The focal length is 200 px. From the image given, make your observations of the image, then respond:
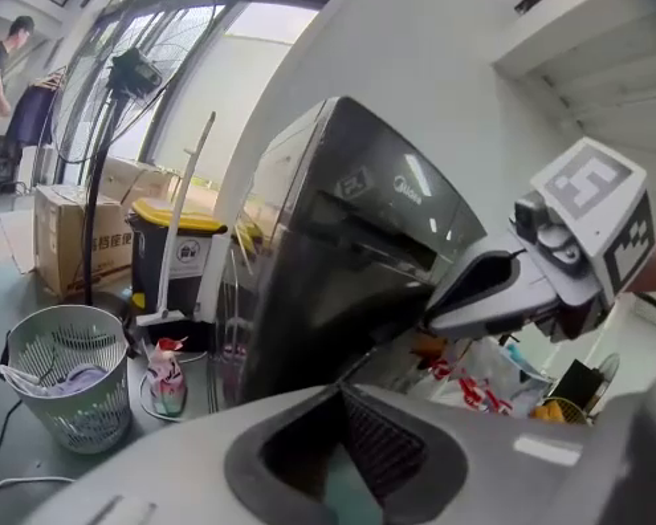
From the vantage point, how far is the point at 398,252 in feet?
0.745

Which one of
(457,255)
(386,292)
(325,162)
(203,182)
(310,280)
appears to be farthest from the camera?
(203,182)

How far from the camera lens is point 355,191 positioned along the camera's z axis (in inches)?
7.21

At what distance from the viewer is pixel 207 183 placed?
4.029 feet

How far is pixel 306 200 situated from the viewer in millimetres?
168

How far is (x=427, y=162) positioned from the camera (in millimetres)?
207

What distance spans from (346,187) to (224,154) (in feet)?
4.640

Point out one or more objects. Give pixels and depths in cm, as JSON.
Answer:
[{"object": "machine", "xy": [343, 244], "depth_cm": 19.4}]

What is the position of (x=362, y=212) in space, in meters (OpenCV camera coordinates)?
(0.033, -0.049, 0.192)

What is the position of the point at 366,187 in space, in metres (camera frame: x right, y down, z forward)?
(0.036, -0.072, 0.186)

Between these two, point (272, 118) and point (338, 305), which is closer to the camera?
point (338, 305)

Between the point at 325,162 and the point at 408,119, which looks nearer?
the point at 325,162

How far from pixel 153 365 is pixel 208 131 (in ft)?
2.613

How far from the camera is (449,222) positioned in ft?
0.831

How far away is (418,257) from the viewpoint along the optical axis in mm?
244

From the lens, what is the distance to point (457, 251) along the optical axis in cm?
28.4

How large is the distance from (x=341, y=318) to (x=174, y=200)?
141.4 cm

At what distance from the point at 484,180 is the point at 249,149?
1.375m
